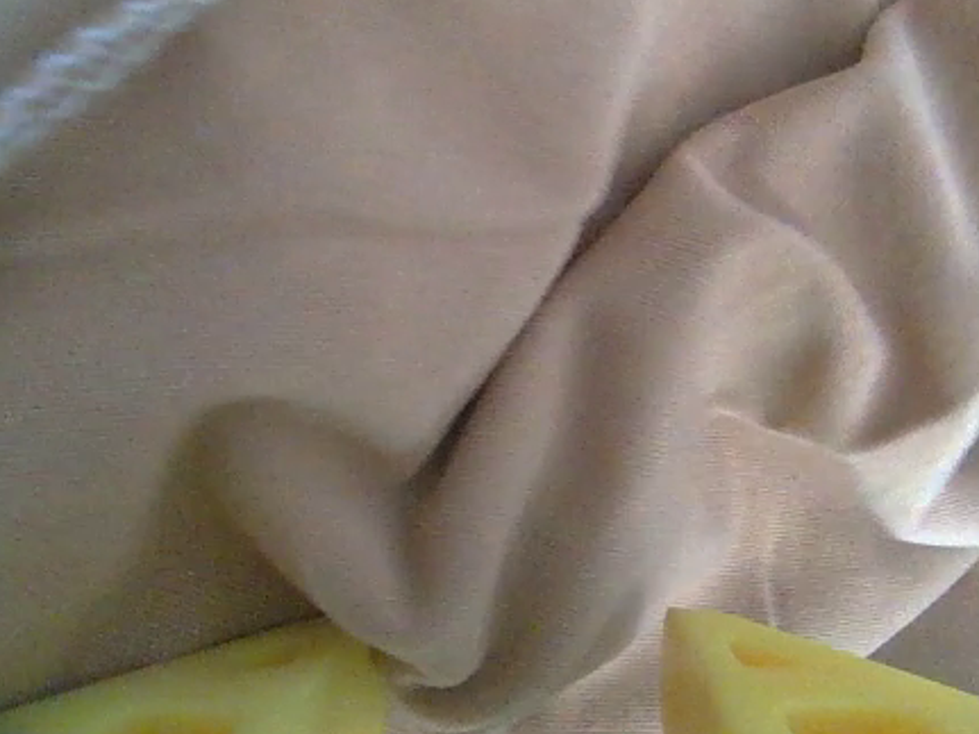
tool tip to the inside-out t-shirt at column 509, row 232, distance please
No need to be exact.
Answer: 5cm.
